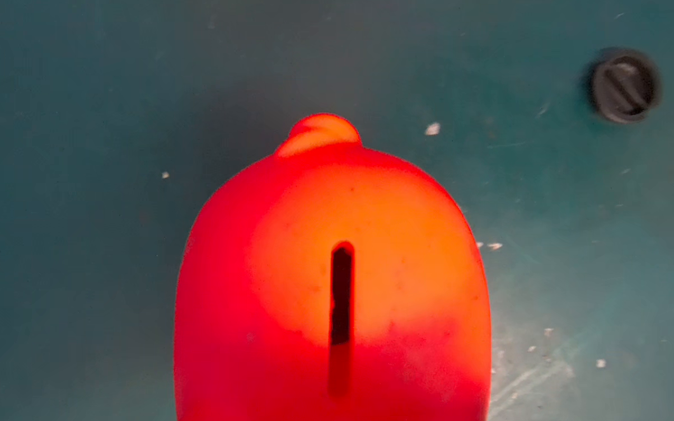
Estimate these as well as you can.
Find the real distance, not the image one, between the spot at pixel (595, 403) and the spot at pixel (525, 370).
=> about 4.0 centimeters
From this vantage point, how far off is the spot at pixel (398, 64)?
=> about 18.7 centimeters
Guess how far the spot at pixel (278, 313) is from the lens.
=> about 8.1 centimeters
